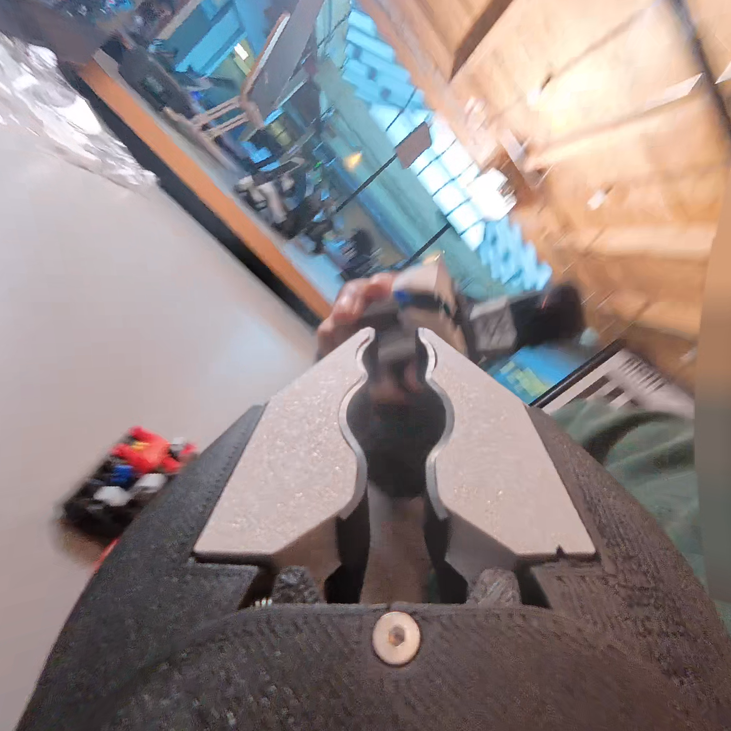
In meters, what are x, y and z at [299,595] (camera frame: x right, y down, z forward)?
(-0.009, 0.034, 0.058)

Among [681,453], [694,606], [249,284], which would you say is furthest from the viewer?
[249,284]

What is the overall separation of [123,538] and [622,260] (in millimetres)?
5590

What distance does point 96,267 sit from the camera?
31.6cm

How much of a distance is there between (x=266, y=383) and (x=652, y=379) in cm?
73.7

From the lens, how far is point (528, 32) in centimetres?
359.4

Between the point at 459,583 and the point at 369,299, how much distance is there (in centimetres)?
21.3

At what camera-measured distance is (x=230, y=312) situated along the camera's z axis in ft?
1.549

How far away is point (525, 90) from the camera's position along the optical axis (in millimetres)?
4100

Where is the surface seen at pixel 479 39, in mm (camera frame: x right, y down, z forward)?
(1237, -3489, 4161)

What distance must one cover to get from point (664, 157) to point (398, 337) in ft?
14.314

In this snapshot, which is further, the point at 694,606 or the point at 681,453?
the point at 681,453

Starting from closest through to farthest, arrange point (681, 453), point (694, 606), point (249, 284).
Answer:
point (694, 606)
point (681, 453)
point (249, 284)

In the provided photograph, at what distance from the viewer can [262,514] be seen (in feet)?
0.234

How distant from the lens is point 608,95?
3317mm

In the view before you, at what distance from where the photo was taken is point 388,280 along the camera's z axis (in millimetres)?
221

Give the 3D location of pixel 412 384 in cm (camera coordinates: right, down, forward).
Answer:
(3.1, 1.3, 24.7)

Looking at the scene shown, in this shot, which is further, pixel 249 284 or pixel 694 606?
pixel 249 284

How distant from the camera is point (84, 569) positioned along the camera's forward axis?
0.152 m

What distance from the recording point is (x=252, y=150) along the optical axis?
5.086m

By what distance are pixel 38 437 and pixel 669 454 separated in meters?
0.425
